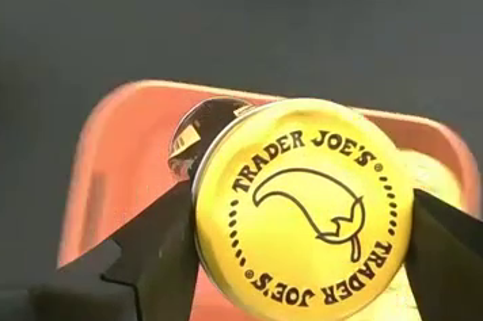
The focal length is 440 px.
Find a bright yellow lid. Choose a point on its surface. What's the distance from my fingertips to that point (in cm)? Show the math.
Where the fingertips would meet: at (310, 202), depth ~ 10.9 cm
Bright yellow lid: at (303, 188), depth ~ 9.1 cm
Forward = object depth - fingertip depth = 9.1 - 10.9 = -1.8 cm
Right of the fingertips ~ -0.3 cm
Down from the fingertips ~ -0.6 cm
Total distance = sqrt(forward**2 + right**2 + down**2) = sqrt((-1.8)**2 + (-0.3)**2 + (-0.6)**2) = 1.9 cm
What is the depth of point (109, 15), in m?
0.306
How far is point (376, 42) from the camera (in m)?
0.319
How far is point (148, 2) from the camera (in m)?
0.308
